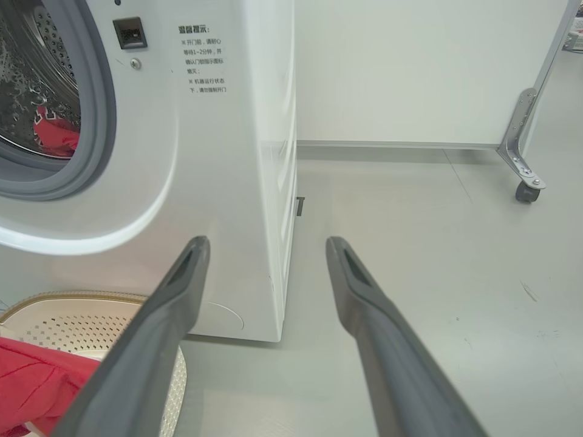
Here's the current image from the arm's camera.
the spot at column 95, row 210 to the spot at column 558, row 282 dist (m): 0.791
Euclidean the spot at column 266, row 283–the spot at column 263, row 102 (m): 0.215
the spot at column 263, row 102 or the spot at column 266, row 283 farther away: spot at column 266, row 283
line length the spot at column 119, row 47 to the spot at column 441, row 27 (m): 0.712
